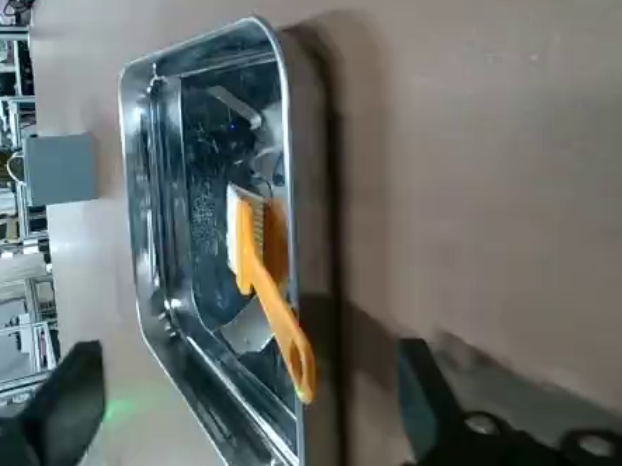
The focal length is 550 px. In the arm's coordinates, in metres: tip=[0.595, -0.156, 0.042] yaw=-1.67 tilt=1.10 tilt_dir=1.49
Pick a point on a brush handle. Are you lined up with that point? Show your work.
Brush handle: pixel (278, 306)
Going straight down, the gripper lands at: (382, 314)
Error right in the picture ≈ -0.027 m
Error up in the picture ≈ -0.003 m
Picture right, in the arm's axes = (cos(yaw), sin(yaw)) = (cos(-1.67), sin(-1.67)) = (-0.099, -0.995)
Picture up, in the arm's axes = (-sin(yaw), cos(yaw)) = (0.995, -0.099)
Move = error right × picture right + error up × picture up = -0.027 × (-0.099, -0.995) + (-0.003) × (0.995, -0.099) = (0.000, 0.027) m
New position = tip + move = (0.595, -0.156) + (0.000, 0.027) = (0.595, -0.129) m
Length of the move = √(0.000² + 0.027²) = 0.027 m
Lined up (within 0.02 m)? 0.027 ≥ 0.02, so no
